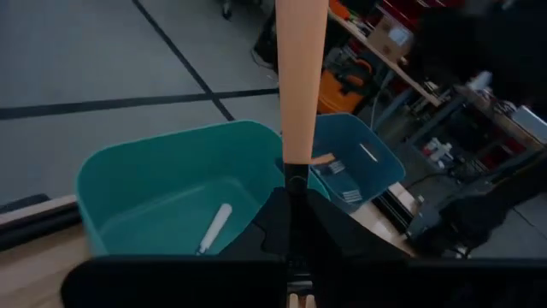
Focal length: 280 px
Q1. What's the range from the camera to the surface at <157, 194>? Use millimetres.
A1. 376 mm

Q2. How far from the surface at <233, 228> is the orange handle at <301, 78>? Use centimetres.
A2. 37.0 cm

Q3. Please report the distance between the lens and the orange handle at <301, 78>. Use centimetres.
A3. 7.9 cm

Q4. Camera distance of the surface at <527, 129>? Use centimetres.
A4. 204.6 cm

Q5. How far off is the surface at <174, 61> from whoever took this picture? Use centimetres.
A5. 217.4 cm

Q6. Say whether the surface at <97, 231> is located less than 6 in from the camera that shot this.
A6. Nope

